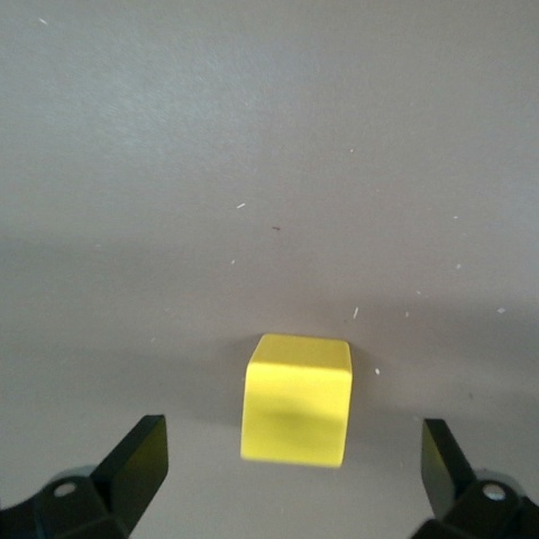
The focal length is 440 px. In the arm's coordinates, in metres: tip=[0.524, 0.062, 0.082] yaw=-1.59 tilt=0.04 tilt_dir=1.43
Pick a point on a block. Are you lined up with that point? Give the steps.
Block: pixel (298, 381)
Where the gripper would land: (306, 389)
Error right in the picture ≈ -0.004 m
Error up in the picture ≈ 0.004 m
Picture right, in the arm's axes = (cos(yaw), sin(yaw)) = (cos(-1.59), sin(-1.59)) = (-0.019, -1.000)
Picture up, in the arm's axes = (-sin(yaw), cos(yaw)) = (1.000, -0.019)
Move = error right × picture right + error up × picture up = -0.004 × (-0.019, -1.000) + 0.004 × (1.000, -0.019) = (0.004, 0.004) m
Goal = tip + move = (0.524, 0.062) + (0.004, 0.004) = (0.528, 0.066) m
Length of the move = √(0.004² + 0.004²) = 0.006 m
Lined up (within 0.02 m)? 0.006 < 0.02, so yes
